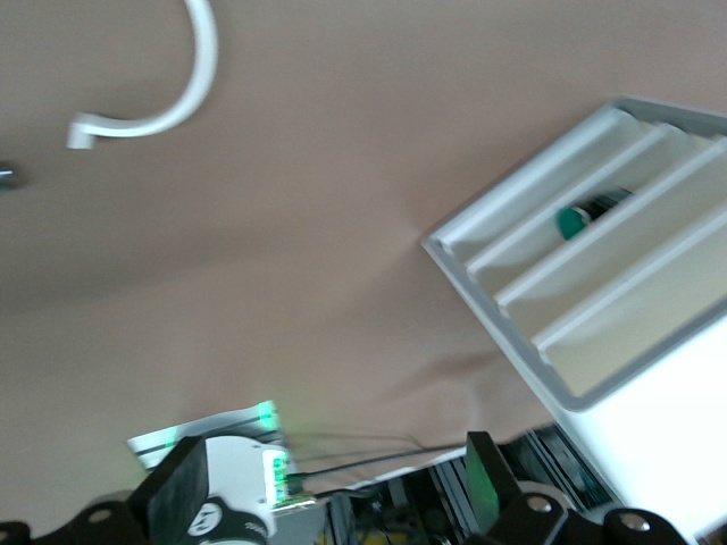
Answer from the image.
Prompt: Could you estimate how far the curved strip is from the camera?
Response: approx. 14.4 inches

Prompt: Estimate the vertical offset, in the gripper frame, from the end-effector axis to the curved strip.
Response: up: 6.7 inches

Prompt: If the gripper were to line up with the curved strip, would it shift left or right?
Response: left

